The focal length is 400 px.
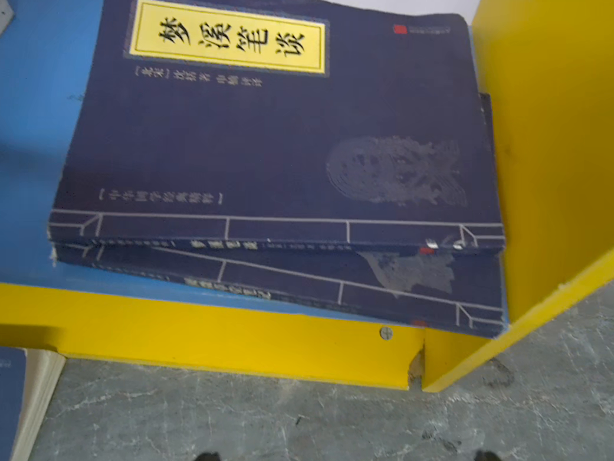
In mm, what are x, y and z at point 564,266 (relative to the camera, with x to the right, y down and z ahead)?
(91, 12, 132)

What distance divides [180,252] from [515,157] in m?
0.151

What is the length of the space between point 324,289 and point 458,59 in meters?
0.132

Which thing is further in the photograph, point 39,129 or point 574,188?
point 39,129

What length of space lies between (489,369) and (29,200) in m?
0.310

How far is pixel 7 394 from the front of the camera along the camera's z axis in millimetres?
260

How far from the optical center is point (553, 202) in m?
0.142

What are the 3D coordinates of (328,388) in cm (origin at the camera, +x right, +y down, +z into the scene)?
(1.7, 11.0, 29.0)

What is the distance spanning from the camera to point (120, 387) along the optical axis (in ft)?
0.950

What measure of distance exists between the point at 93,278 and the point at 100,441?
15.8 centimetres

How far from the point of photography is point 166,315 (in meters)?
0.305

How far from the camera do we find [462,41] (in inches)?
8.20

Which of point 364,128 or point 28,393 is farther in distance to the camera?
point 28,393

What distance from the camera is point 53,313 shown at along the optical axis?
30.5 centimetres

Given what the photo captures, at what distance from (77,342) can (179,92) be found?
0.199m

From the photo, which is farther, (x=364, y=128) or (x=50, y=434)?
(x=50, y=434)

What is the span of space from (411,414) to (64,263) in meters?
0.236

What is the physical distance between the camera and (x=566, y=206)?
0.438ft

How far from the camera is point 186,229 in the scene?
0.533ft

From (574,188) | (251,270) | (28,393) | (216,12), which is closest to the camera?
(574,188)

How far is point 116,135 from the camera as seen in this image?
0.180 m

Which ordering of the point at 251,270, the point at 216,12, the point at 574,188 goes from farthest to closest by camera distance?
the point at 216,12, the point at 251,270, the point at 574,188

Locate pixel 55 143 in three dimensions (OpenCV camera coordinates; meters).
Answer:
(-0.121, -0.039, 0.207)
